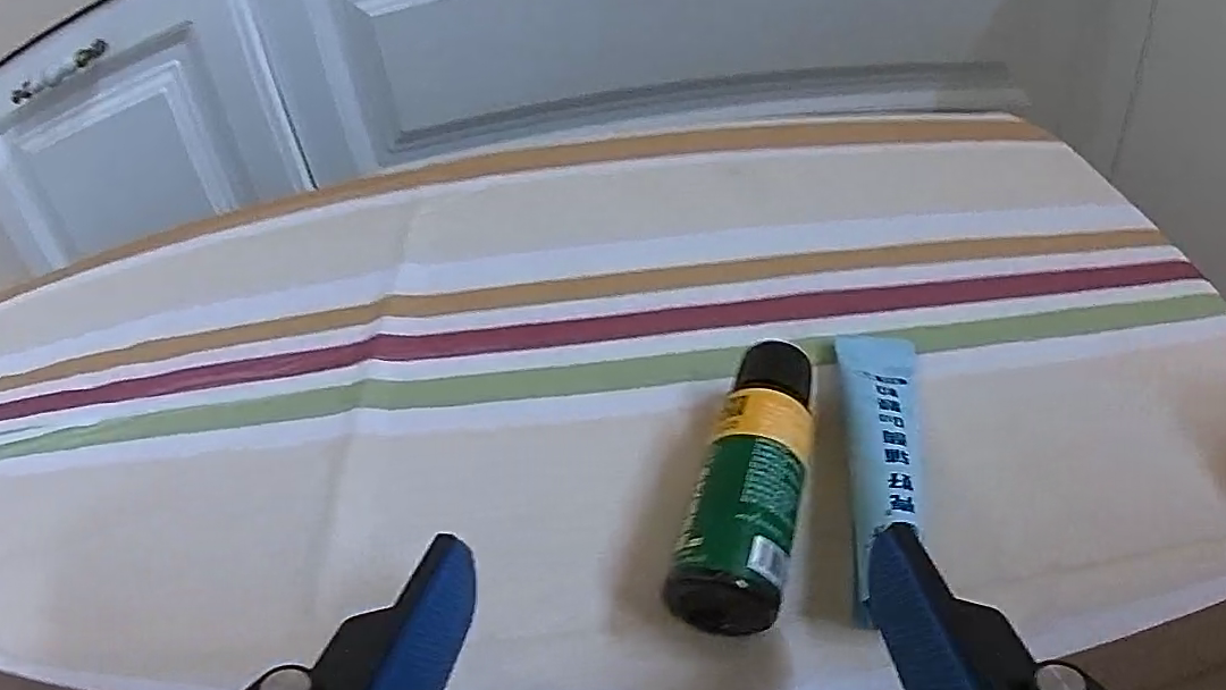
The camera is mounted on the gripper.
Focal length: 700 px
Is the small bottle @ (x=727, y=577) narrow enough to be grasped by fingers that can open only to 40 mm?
yes
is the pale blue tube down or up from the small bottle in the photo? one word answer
up
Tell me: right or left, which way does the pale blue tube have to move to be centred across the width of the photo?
left
